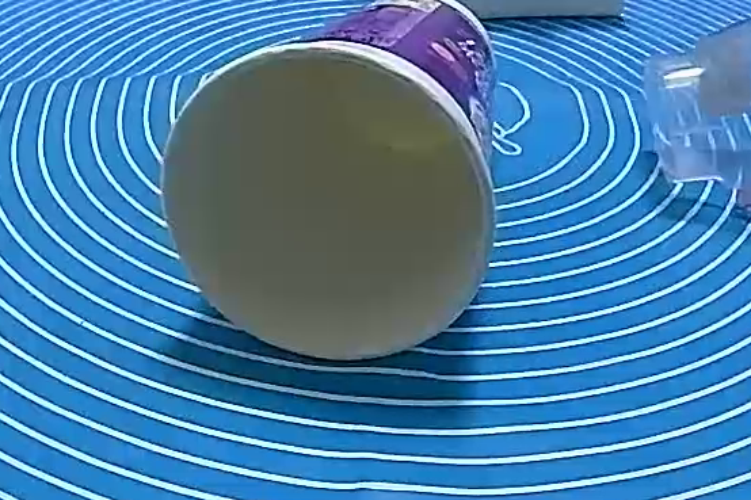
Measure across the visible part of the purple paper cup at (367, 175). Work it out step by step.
Real size ≈ 7.8 cm
Endpoints: (163, 177), (489, 174)
Size in pixels = √((489 - 163)² + (177 - 174)²) = 326 px
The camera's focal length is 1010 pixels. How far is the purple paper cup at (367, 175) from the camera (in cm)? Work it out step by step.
Distance = focal length × real size / size in pixels = 1010 × 7.8 / 326 = 24.2 cm
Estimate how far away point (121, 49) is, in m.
0.424
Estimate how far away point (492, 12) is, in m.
0.437
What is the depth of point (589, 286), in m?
0.281
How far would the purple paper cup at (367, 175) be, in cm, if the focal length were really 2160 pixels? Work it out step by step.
Distance = focal length × real size / size in pixels = 2160 × 7.8 / 326 = 51.7 cm
